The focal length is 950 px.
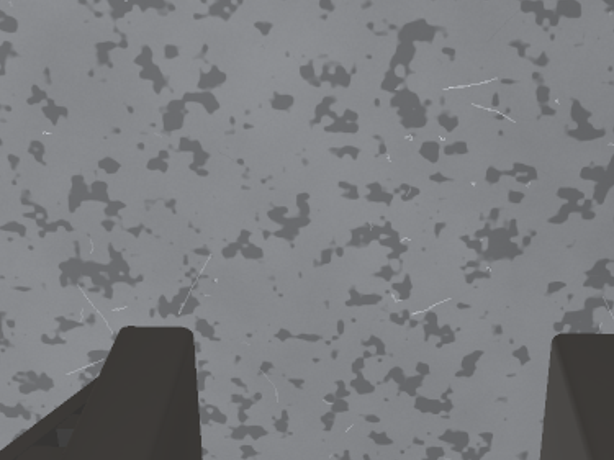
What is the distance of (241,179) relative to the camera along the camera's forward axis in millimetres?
281

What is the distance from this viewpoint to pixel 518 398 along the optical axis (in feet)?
1.014

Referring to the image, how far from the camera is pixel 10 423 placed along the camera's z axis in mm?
331

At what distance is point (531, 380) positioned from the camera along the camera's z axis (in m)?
0.305

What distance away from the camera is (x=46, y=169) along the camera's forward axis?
285 millimetres

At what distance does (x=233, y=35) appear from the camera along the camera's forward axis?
0.261 meters

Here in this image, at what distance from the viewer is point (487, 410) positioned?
12.30 inches

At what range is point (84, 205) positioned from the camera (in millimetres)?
290

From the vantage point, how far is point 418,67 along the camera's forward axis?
260mm
